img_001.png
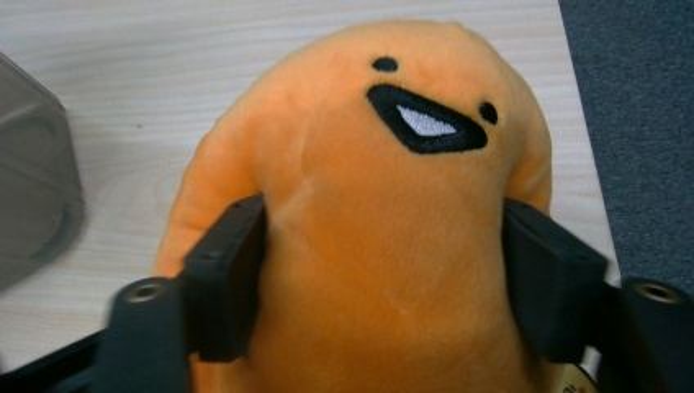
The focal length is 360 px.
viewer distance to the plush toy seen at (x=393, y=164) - 7.4 cm
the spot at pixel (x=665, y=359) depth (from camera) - 4.9 cm
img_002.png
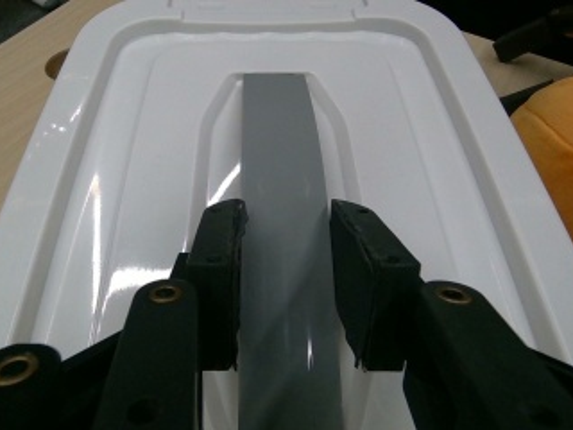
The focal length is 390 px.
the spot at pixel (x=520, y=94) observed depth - 31.3 cm
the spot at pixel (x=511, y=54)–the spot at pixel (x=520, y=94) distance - 8.7 cm
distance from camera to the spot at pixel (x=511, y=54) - 37.5 cm
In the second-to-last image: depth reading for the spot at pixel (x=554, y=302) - 6.6 cm
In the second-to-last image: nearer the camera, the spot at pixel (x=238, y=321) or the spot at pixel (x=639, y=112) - The spot at pixel (x=238, y=321)
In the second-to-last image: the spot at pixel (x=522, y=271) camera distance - 7.6 cm
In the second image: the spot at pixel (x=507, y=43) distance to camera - 37.0 cm
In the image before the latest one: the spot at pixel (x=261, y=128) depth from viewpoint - 9.0 cm
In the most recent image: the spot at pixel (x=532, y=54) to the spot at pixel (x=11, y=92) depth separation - 6.5 cm
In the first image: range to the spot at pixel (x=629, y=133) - 82.6 cm
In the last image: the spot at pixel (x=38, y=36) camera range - 37.4 cm
